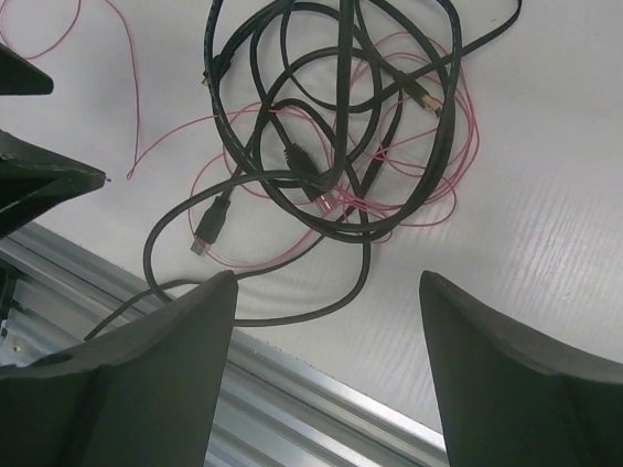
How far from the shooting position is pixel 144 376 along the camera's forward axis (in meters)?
0.080

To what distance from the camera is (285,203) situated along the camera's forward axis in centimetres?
28.2

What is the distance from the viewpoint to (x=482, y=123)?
0.268m

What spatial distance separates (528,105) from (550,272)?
105mm

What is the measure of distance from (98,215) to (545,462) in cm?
38.6

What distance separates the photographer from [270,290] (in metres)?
0.319

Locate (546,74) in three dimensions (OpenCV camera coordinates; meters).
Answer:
(0.146, -0.099, 0.256)

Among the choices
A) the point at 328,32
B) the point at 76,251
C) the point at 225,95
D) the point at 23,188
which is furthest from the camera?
the point at 76,251

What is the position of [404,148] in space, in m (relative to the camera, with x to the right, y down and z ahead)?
(0.062, -0.058, 0.284)

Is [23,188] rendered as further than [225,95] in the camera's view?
No

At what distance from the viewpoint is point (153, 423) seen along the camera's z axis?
84 millimetres

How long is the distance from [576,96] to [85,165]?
29.5cm

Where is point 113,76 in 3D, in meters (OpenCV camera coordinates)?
(-0.170, -0.135, 0.369)

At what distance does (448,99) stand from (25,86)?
27.1 cm

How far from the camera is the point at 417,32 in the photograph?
27.4 centimetres

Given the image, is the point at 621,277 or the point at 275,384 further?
the point at 275,384

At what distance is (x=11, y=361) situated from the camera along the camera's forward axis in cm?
41.4

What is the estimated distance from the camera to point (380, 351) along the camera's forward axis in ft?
0.959

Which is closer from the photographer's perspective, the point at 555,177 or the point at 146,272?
the point at 555,177

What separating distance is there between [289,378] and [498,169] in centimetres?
20.8

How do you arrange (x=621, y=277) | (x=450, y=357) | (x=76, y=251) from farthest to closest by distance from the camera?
1. (x=76, y=251)
2. (x=621, y=277)
3. (x=450, y=357)

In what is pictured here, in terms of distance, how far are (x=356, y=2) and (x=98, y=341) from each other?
0.934ft

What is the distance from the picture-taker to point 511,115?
26.3 cm
